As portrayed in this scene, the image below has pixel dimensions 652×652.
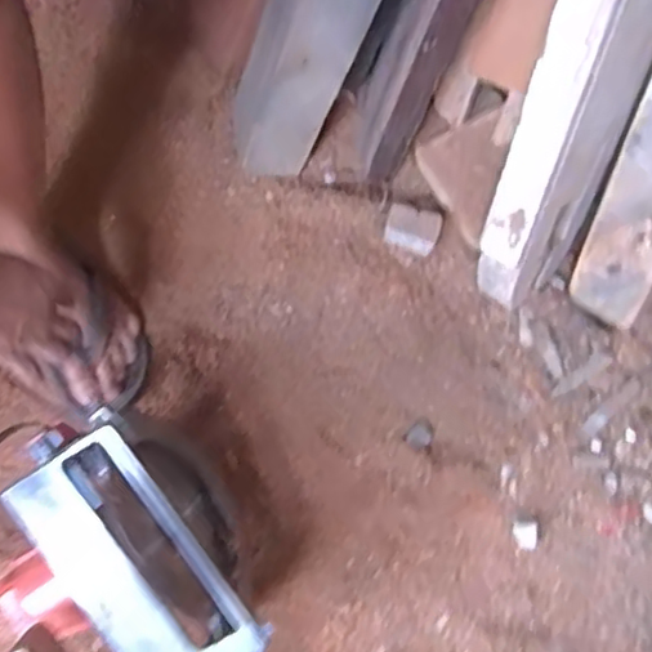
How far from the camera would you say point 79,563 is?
63.8 centimetres

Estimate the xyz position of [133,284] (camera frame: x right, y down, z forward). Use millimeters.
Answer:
(-231, -50, 915)

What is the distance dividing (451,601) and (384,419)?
0.20 m

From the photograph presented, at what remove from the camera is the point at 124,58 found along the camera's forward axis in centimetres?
104.8

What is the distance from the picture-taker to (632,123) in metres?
0.79

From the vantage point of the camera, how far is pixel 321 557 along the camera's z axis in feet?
2.62

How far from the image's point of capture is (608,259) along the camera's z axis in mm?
866

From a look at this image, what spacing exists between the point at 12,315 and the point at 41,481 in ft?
0.46

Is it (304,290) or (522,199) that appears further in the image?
(304,290)

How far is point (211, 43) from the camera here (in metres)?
1.03

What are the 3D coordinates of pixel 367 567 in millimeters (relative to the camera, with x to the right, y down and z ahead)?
(43, 252, 798)

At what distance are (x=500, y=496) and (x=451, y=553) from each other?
0.08m

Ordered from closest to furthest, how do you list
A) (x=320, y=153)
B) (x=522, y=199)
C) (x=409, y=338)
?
(x=522, y=199) < (x=409, y=338) < (x=320, y=153)

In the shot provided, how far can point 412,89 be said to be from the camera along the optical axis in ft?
2.85

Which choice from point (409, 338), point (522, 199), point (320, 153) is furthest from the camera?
point (320, 153)

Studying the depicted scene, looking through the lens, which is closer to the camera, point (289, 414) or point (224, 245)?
point (289, 414)

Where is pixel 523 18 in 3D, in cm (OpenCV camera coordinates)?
(18.3, -28.6, 77.5)

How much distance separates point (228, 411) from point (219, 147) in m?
0.35

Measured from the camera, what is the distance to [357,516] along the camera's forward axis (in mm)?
816

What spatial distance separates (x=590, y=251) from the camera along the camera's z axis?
2.864 ft

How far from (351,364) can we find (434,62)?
0.33 meters

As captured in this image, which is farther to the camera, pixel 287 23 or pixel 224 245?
pixel 224 245

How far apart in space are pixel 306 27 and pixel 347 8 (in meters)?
0.04
